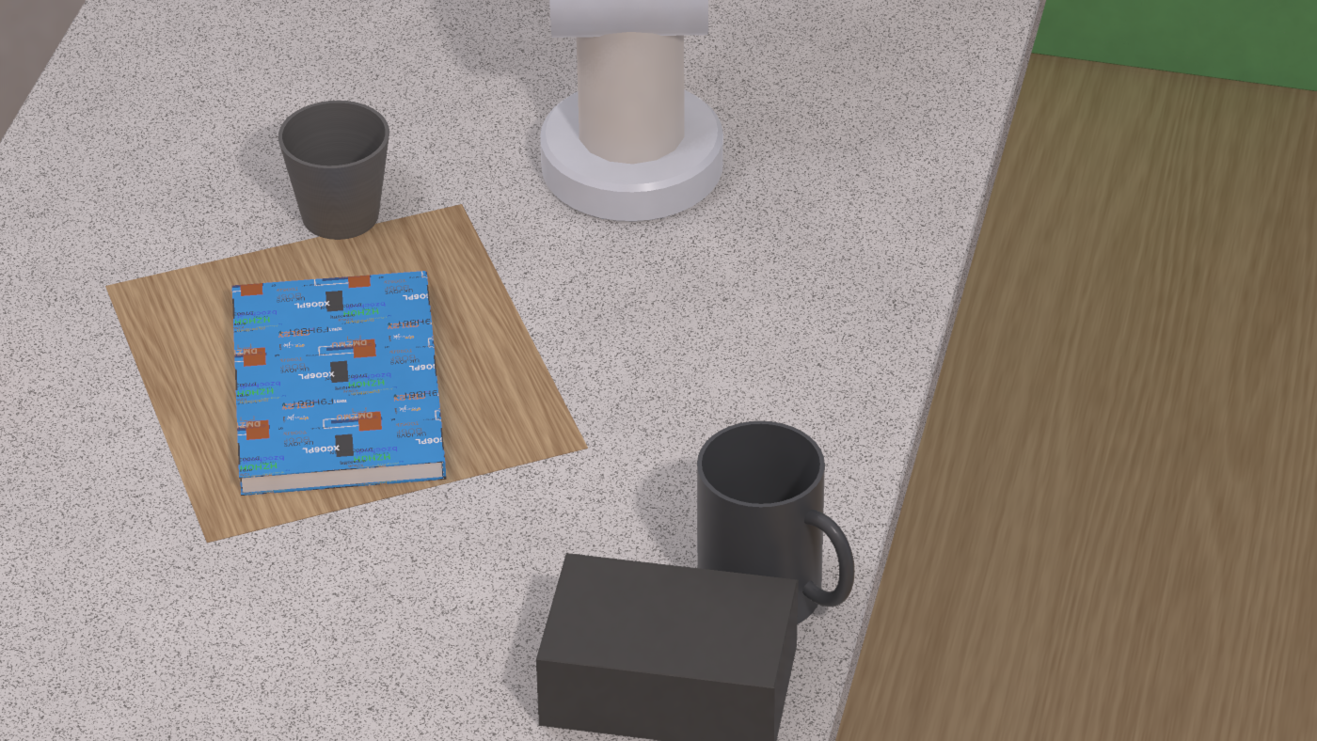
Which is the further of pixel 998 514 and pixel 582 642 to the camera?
pixel 998 514

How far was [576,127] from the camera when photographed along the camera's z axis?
2.87 meters

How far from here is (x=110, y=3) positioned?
120.11 inches

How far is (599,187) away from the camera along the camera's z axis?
9.244 ft

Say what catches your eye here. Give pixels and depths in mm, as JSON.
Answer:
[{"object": "cup", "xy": [336, 165], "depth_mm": 2767}, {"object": "box", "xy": [666, 652], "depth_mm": 2418}]

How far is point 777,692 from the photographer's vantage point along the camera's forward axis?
7.917 feet

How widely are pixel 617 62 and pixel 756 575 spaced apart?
1.535ft

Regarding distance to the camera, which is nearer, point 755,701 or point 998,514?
point 755,701

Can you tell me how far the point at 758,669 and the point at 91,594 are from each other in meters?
0.46

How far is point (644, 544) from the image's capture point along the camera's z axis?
8.462 ft

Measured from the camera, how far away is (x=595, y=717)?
2.44m

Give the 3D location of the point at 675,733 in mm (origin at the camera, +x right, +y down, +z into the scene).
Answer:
(11, 229, 2437)

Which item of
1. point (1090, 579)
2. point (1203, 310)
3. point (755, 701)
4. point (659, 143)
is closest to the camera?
point (755, 701)

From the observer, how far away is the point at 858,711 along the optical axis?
3.76 metres

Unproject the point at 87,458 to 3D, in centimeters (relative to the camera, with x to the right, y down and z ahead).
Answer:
(-39.1, 6.0, 264.9)

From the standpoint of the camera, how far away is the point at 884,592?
3883mm

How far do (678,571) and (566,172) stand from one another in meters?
0.46

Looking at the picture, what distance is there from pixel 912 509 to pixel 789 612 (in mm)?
1542
